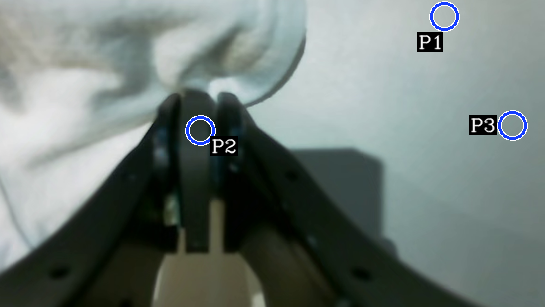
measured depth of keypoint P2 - 9.2 centimetres.
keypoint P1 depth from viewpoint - 12.2 centimetres.
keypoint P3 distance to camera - 12.4 centimetres.
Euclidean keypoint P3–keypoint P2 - 9.7 centimetres.
